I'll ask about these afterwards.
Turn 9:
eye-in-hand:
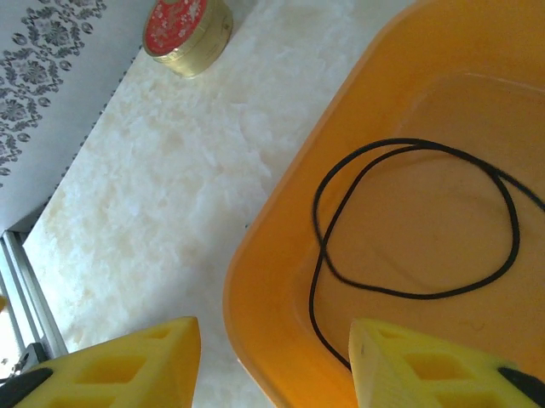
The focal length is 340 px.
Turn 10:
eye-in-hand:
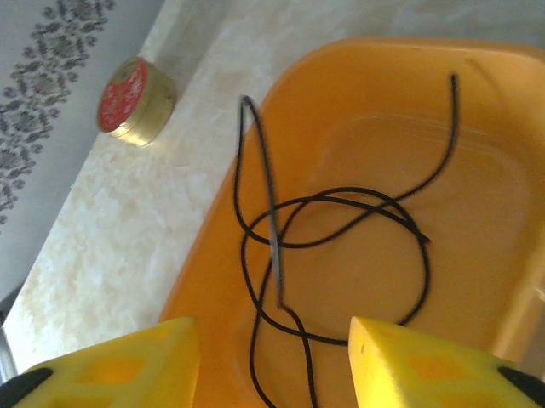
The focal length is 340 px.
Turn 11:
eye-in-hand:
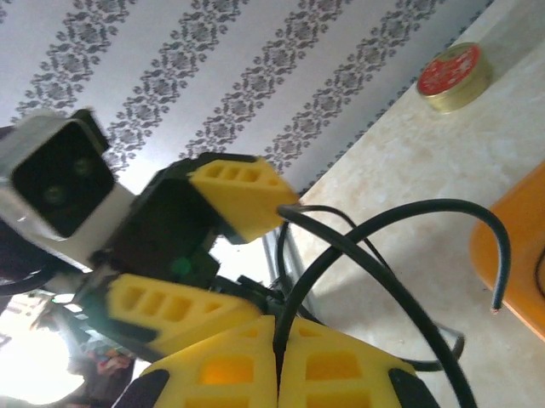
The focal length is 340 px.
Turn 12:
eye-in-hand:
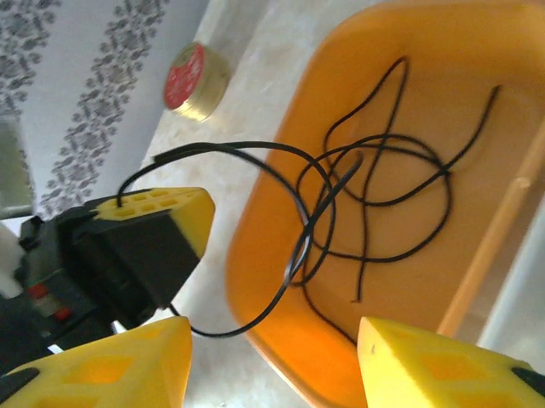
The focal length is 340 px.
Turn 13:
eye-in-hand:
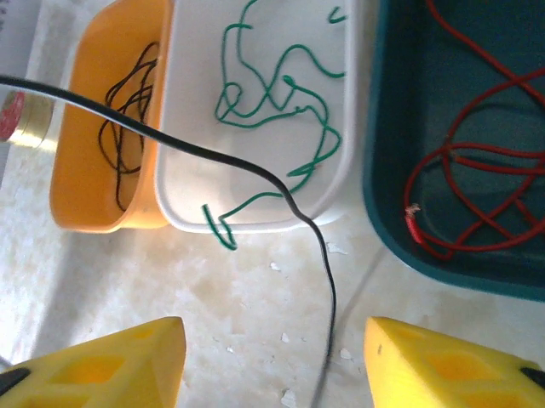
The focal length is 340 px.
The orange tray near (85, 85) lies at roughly 0.383 meters from the camera.
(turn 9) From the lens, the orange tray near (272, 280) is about 0.234 meters away.
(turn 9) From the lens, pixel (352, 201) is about 0.242 meters away.
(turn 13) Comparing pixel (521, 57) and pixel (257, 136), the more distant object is pixel (257, 136).
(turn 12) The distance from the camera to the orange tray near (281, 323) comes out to 0.256 meters.
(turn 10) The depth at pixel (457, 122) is 0.185 meters.
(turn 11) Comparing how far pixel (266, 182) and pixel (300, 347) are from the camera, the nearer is pixel (300, 347).
